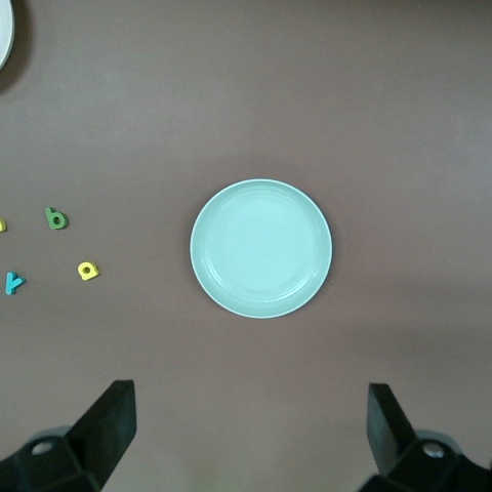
Find the true width of the blue plate located at x=261, y=236. 199 mm.
Give me the range from the camera to the blue plate located at x=261, y=236. 576 mm.
